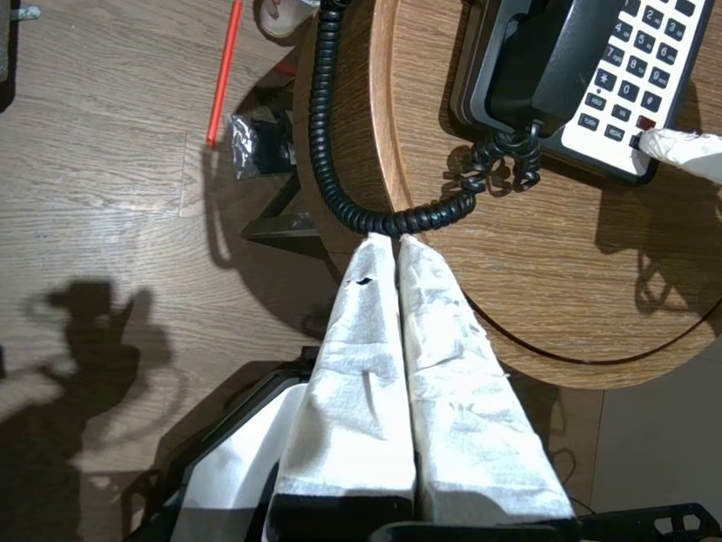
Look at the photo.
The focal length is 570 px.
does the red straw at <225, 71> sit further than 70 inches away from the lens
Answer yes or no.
No.
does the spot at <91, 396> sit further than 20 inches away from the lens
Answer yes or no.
Yes.
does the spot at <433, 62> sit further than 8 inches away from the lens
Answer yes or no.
Yes.
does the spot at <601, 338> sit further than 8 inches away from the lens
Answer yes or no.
Yes.
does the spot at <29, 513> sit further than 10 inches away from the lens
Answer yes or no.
Yes.
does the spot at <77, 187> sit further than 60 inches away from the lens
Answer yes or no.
No.
